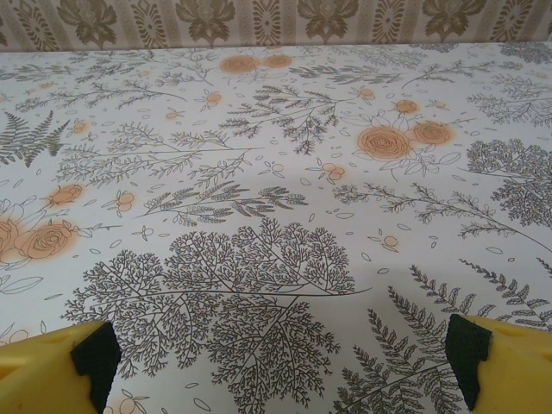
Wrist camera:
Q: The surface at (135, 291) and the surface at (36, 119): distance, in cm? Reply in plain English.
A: The direct distance between the surface at (135, 291) and the surface at (36, 119) works out to 21.7 cm.
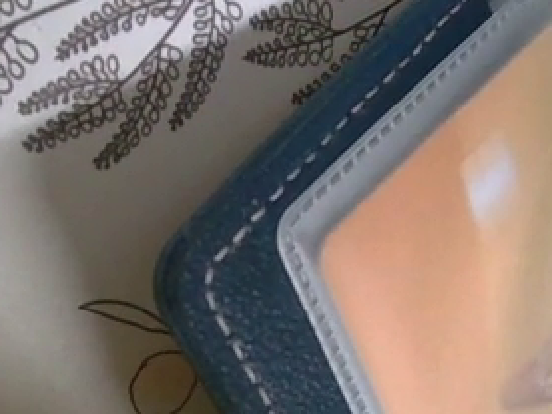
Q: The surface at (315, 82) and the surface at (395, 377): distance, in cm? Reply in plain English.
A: The direct distance between the surface at (315, 82) and the surface at (395, 377) works out to 3.5 cm.
